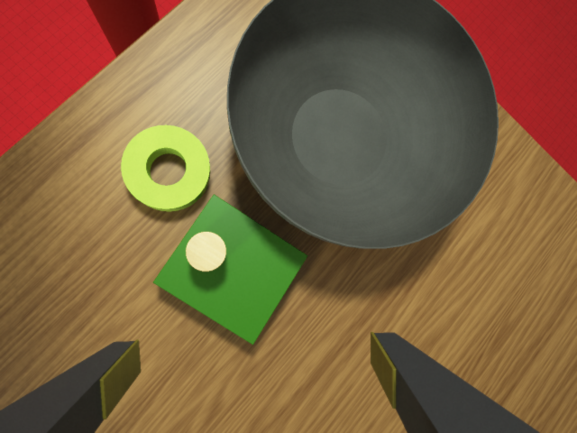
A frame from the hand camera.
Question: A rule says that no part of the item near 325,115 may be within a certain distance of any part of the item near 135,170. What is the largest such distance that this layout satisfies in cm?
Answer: 3.5

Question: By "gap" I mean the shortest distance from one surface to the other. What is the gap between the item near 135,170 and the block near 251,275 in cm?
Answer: 1.0

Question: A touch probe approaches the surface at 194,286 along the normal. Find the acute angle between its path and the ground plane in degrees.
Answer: 90

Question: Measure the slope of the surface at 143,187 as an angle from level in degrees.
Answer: 0

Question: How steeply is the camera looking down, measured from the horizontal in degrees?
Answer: 79

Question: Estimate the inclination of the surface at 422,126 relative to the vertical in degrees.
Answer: 54

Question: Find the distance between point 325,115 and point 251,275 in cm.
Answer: 16.5

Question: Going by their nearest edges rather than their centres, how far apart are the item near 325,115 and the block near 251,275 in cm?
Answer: 2.1

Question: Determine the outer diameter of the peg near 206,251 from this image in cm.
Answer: 2.8

